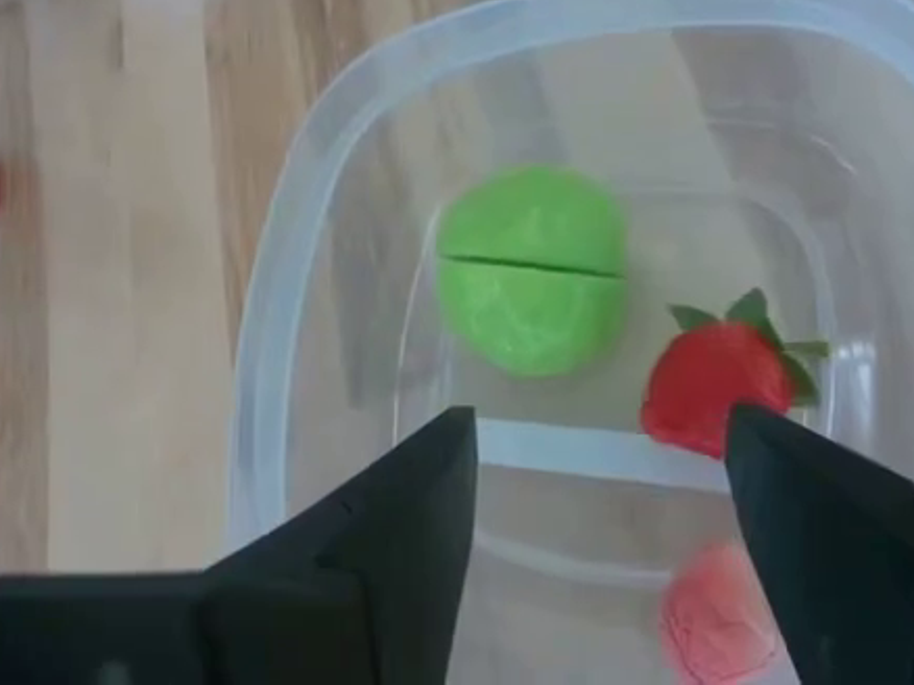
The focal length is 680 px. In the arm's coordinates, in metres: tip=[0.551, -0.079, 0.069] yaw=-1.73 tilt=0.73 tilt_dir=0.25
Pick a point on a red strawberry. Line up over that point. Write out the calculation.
Red strawberry: at (725, 385)
Where the gripper would land: (672, 461)
Error right in the image ≈ 0.016 m
Error up in the image ≈ 0.014 m
Image right, in the arm's axes = (cos(yaw), sin(yaw)) = (cos(-1.73), sin(-1.73)) = (-0.159, -0.987)
Image up, in the arm's axes = (-sin(yaw), cos(yaw)) = (0.987, -0.159)
Move = error right × image right + error up × image up = 0.016 × (-0.159, -0.987) + 0.014 × (0.987, -0.159) = (0.011, -0.018) m
New position = tip + move = (0.551, -0.079) + (0.011, -0.018) = (0.562, -0.097) m
Length of the move = √(0.011² + (-0.018)²) = 0.021 m
Lined up to begin with (within 0.02 m)? 0.021 ≥ 0.02, so no
